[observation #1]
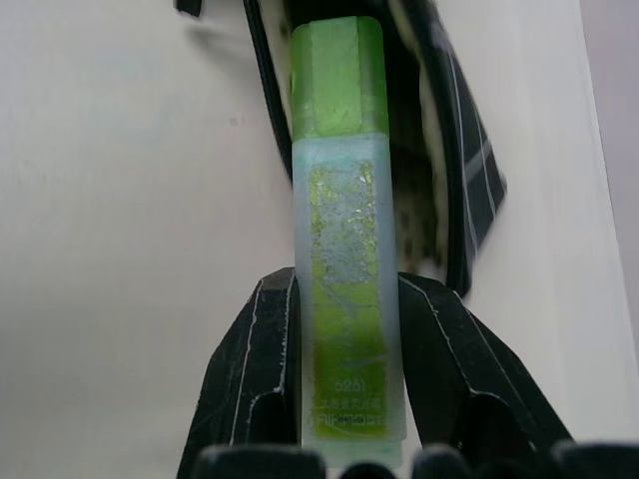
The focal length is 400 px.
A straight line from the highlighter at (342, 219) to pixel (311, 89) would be 34 mm long.
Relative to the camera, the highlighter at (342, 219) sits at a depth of 92 mm.
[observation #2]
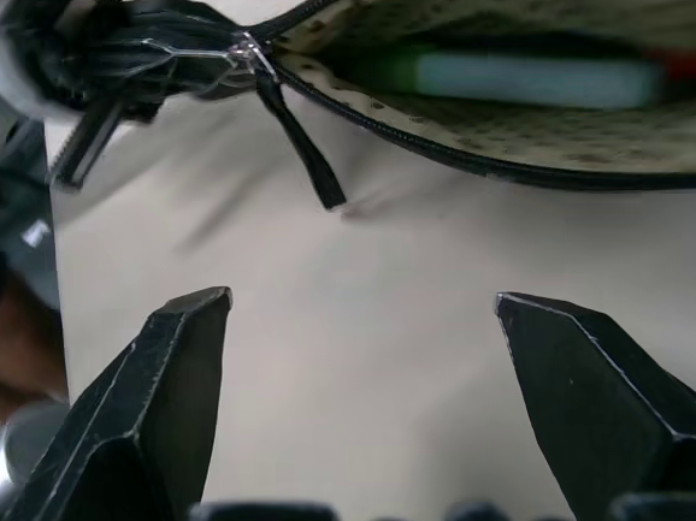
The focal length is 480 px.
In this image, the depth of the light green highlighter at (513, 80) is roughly 169 mm.
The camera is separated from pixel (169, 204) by 266 mm.
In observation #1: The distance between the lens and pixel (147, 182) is 155 mm.
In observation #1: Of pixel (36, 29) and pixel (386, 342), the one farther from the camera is pixel (36, 29).
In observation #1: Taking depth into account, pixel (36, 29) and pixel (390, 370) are 175 mm apart.
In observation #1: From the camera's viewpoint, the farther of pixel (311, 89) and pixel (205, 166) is pixel (205, 166).
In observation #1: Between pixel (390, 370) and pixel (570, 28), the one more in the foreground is pixel (390, 370).
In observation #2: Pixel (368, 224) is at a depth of 202 mm.
